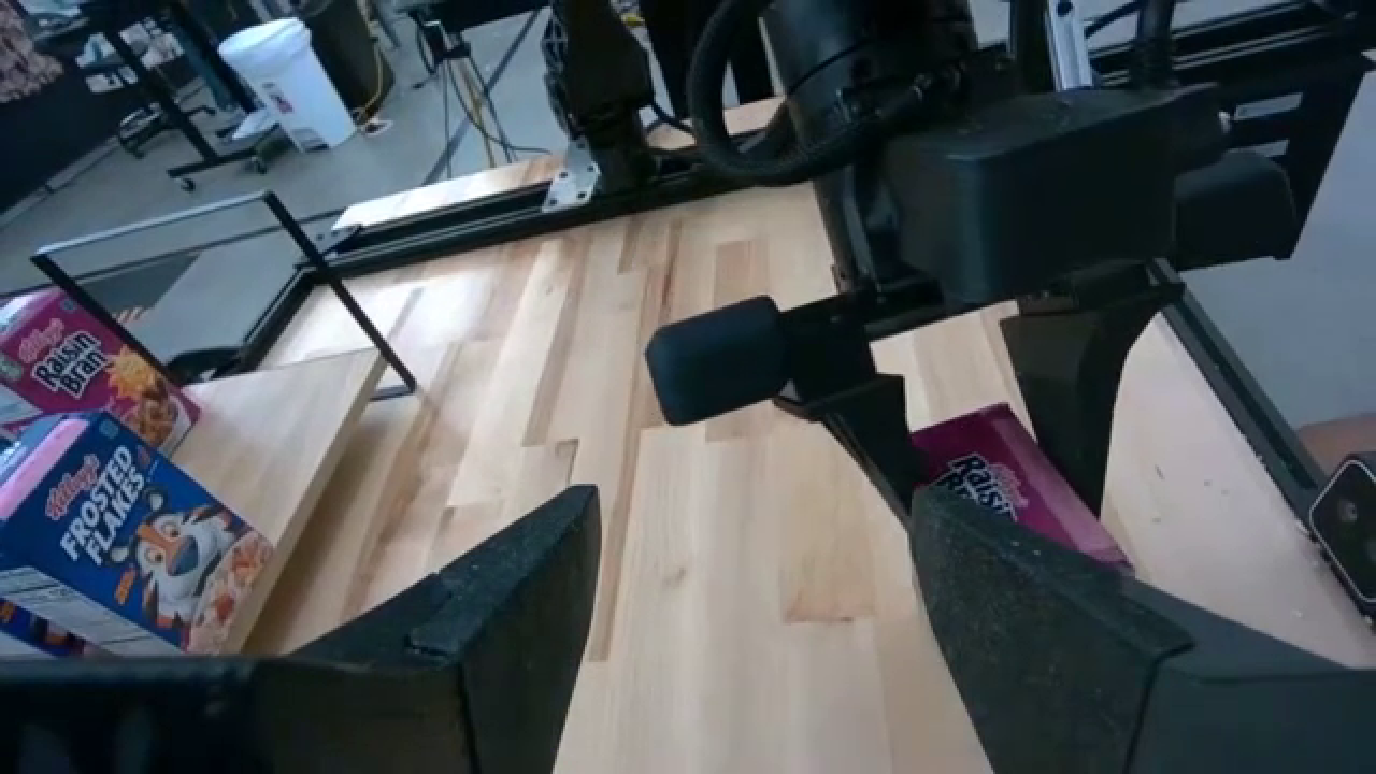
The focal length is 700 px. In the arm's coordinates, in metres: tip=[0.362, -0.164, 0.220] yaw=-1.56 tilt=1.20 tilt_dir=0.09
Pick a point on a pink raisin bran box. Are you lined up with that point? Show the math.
Pink raisin bran box: pixel (985, 461)
Going straight down, the gripper lands: below the picture
Error right in the picture ≈ 0.063 m
Error up in the picture ≈ 0.080 m
Picture right, in the arm's axes = (cos(yaw), sin(yaw)) = (cos(-1.56), sin(-1.56)) = (0.011, -1.000)
Picture up, in the arm's axes = (-sin(yaw), cos(yaw)) = (1.000, 0.011)
Move = error right × picture right + error up × picture up = 0.063 × (0.011, -1.000) + 0.080 × (1.000, 0.011) = (0.081, -0.062) m
Goal = tip + move = (0.362, -0.164) + (0.081, -0.062) = (0.443, -0.226) m
Length of the move = √(0.081² + (-0.062)²) = 0.102 m
Lined up (within 0.02 m)? 0.102 ≥ 0.02, so no
